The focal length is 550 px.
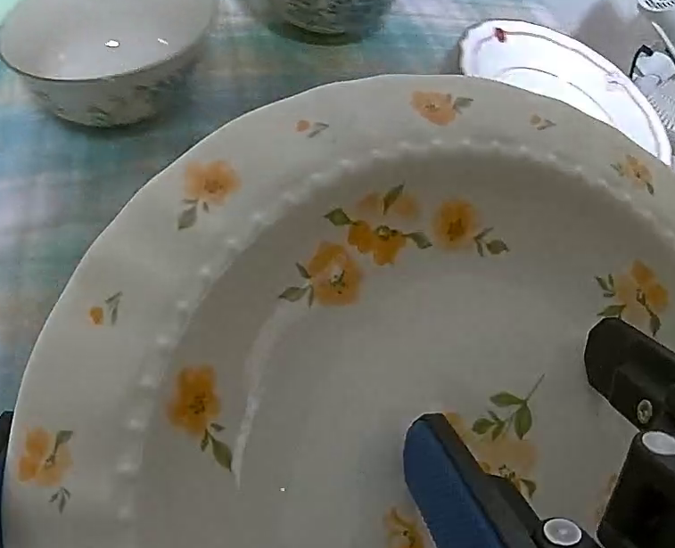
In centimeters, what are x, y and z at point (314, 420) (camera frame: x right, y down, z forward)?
(-0.5, 3.3, 12.2)

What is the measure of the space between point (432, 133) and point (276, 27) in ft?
1.009

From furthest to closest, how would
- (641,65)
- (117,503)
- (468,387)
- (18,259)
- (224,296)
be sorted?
1. (641,65)
2. (18,259)
3. (468,387)
4. (224,296)
5. (117,503)

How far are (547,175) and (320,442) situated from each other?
87mm

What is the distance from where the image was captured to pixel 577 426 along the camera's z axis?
5.32 inches

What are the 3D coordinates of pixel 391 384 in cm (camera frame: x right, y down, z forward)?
(1.3, 2.6, 13.0)

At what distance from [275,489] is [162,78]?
22.2cm

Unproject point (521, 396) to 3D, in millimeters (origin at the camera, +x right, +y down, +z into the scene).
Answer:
(49, 32, 136)

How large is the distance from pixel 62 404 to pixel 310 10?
0.320 metres

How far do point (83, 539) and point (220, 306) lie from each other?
0.052 m

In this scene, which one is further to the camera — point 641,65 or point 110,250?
point 641,65

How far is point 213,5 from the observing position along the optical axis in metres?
0.278

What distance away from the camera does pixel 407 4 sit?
17.17 inches

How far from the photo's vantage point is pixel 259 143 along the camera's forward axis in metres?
0.119

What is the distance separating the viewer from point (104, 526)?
81 millimetres

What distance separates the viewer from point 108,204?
279 mm

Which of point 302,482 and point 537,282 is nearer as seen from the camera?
point 302,482

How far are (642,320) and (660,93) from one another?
657 millimetres

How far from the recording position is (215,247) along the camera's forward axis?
4.22 inches

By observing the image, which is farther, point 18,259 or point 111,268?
point 18,259

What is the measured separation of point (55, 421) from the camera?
0.283ft

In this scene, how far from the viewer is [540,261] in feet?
0.469

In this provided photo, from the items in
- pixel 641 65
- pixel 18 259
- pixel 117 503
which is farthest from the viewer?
pixel 641 65
